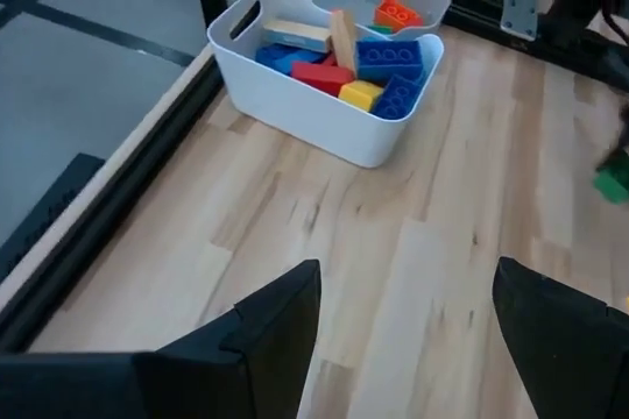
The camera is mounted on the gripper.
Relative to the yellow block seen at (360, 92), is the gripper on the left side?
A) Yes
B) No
B) No
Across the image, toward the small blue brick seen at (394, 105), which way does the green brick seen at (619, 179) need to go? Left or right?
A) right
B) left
B) left
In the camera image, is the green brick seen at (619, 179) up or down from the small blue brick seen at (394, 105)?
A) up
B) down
B) down
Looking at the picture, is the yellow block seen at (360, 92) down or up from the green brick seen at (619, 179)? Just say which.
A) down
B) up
B) up
